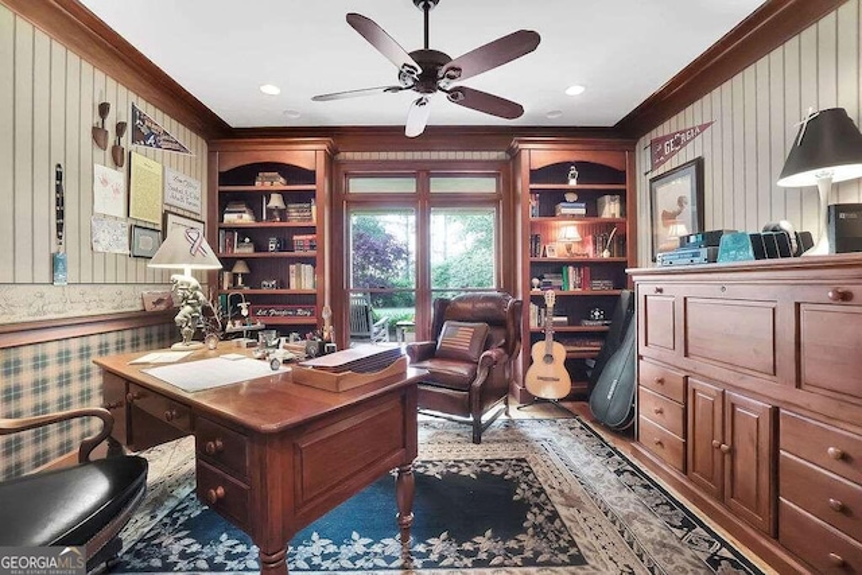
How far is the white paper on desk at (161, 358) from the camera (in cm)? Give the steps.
Edge pixels: (130, 362), (191, 351)
Real size ≈ 29.6 cm
Size in pixels = sqrt((191 - 130)^2 + (362 - 351)^2) = 62 px
Focal length ≈ 370 px
Depth = focal length * real size / size in pixels = 370 * 29.6 / 62 = 176.6 cm
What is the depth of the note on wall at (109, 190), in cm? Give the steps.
Edge pixels: (109, 167), (109, 215)
Real size ≈ 31.5 cm
Size in pixels = 215 - 167 = 48 px
Depth = focal length * real size / size in pixels = 370 * 31.5 / 48 = 242.8 cm
